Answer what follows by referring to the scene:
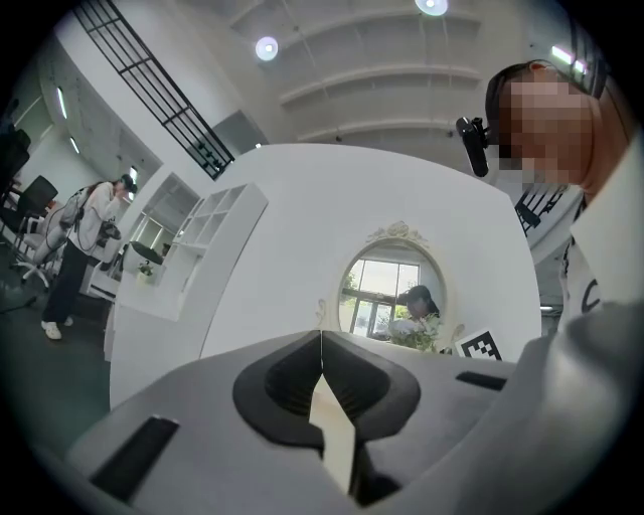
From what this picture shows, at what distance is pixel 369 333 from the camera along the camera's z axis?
1.927ft

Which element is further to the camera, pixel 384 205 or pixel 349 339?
pixel 384 205

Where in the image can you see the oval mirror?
(391, 293)

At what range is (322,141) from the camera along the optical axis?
426.9 cm

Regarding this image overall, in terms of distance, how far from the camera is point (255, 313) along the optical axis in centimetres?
81.6

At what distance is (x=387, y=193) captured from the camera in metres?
0.906

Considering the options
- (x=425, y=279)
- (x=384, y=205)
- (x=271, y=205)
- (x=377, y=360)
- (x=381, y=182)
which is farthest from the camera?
(x=271, y=205)

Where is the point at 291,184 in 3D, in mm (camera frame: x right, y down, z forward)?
(-275, -685, 1338)

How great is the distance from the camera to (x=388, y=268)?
2.255 ft

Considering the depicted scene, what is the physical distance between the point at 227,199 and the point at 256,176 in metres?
0.764

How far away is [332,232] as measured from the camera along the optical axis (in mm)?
903

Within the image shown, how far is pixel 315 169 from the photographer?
1332mm

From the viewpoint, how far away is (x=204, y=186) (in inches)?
95.14

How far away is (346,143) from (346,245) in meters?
4.763

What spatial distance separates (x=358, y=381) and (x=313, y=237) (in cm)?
88.8

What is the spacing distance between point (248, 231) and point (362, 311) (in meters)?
1.025

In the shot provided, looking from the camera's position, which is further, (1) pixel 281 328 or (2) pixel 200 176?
(2) pixel 200 176

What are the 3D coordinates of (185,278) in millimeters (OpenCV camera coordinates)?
(-1349, 210, 1222)
